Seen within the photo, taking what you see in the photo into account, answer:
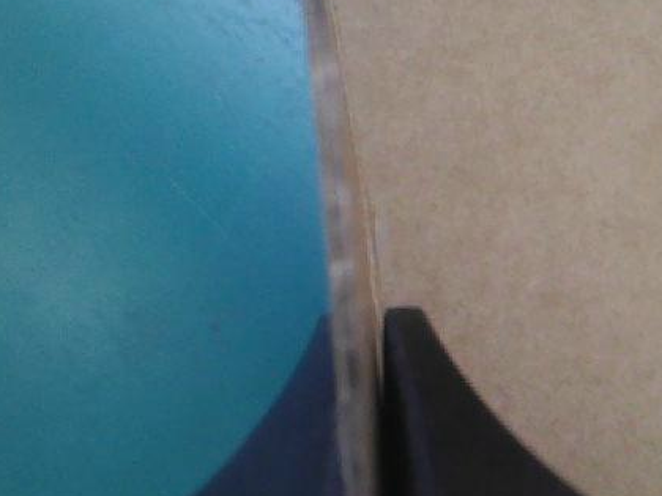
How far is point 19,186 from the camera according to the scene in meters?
0.363

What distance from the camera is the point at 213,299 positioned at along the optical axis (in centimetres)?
33.5

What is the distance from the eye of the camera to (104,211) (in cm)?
35.1

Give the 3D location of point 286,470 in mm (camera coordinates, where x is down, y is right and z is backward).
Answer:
(21, -4, -78)

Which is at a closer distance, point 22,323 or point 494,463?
point 494,463

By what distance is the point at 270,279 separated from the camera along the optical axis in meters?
0.328

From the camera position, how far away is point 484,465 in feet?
0.254

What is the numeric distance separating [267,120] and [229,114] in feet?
0.058

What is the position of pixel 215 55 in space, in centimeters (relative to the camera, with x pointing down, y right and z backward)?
(-8.4, -5.1, -33.8)

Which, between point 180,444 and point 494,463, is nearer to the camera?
point 494,463

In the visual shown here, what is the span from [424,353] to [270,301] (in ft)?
0.753

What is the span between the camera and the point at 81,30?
35.6 centimetres

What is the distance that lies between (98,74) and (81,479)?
0.176 metres

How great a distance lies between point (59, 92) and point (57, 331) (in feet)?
0.354

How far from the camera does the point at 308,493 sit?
74 mm

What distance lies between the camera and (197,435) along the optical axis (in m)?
0.336

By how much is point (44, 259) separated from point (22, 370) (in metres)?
0.050

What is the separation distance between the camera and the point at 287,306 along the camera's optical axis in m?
0.326

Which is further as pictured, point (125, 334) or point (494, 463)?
point (125, 334)

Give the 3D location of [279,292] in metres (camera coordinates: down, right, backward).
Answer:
(0.018, -0.021, -0.327)

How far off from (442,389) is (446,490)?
0.79 inches
